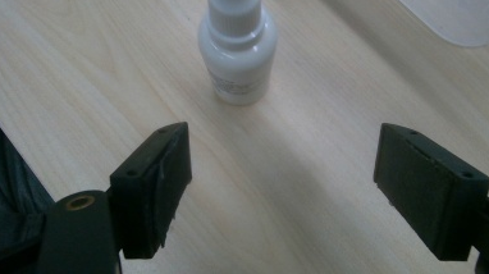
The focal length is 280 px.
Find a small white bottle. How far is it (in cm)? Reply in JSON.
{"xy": [237, 28], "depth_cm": 8.8}
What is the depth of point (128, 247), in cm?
6.8
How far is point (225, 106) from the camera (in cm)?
14.9
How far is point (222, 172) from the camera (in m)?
0.14
